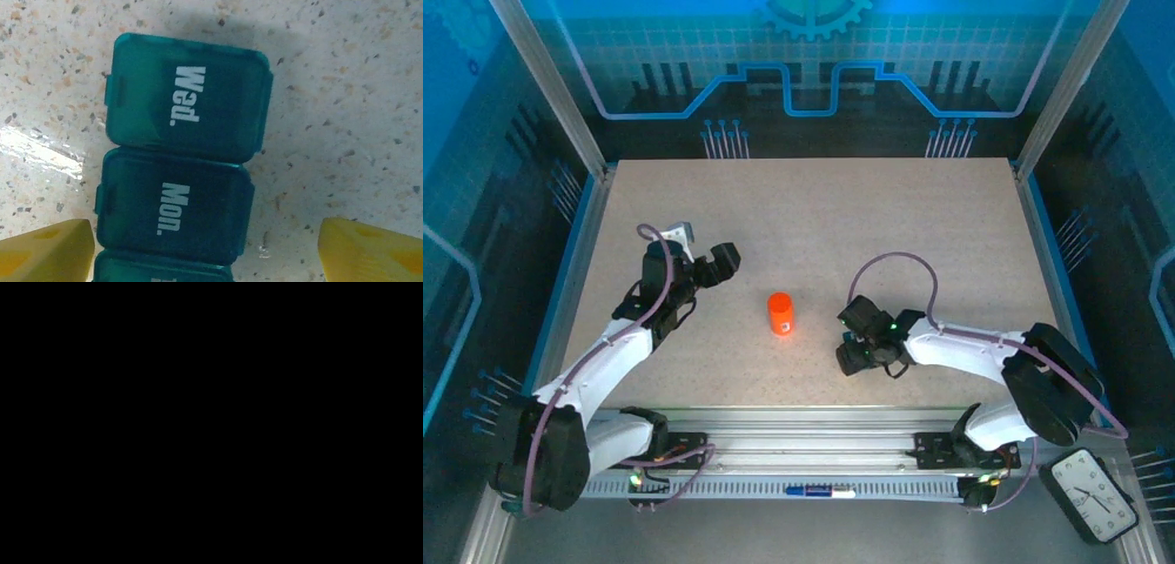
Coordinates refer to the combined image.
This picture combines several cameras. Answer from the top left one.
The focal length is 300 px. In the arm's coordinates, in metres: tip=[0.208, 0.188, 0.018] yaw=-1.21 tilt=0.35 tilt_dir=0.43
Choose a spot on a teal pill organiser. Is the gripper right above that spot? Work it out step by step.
Teal pill organiser: at (177, 166)
Where the gripper would land: (205, 234)
Gap right in the picture ~ -0.007 m
Gap up in the picture ~ 0.024 m
Picture right, in the arm's axes = (cos(yaw), sin(yaw)) = (cos(-1.21), sin(-1.21)) = (0.353, -0.936)
Picture up, in the arm's axes = (-sin(yaw), cos(yaw)) = (0.936, 0.353)
Move = gap right * picture right + gap up * picture up = -0.007 * (0.353, -0.936) + 0.024 * (0.936, 0.353) = (0.020, 0.015) m
New position = tip + move = (0.208, 0.188) + (0.020, 0.015) = (0.228, 0.203) m
Length of the move = sqrt(0.020**2 + 0.015**2) = 0.025 m
Lined up (within 0.02 m)? 0.025 >= 0.02, so no
